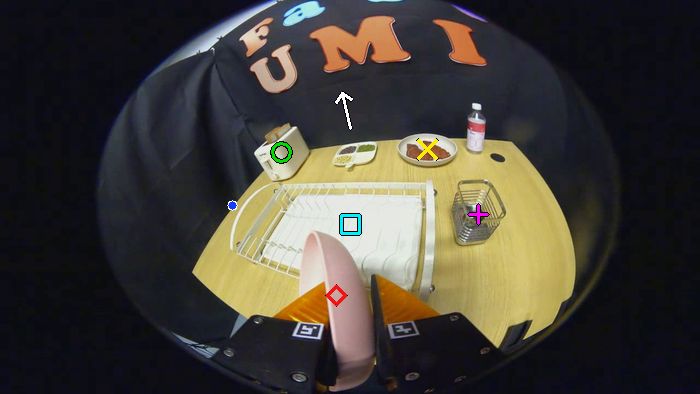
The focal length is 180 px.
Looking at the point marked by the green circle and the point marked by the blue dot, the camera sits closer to the point marked by the green circle.
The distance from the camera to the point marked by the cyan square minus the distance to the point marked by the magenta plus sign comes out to 10 centimeters.
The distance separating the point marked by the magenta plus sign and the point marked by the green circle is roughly 58 centimeters.
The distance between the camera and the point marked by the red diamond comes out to 9 centimeters.
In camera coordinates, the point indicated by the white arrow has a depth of 57 centimeters.
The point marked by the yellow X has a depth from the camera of 51 centimeters.
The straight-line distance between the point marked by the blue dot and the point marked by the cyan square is 88 centimeters.
